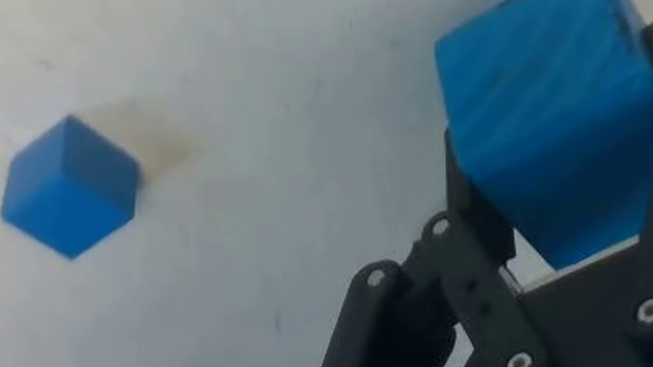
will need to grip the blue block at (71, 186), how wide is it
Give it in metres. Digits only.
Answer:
0.043
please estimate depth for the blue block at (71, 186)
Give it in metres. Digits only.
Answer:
0.305
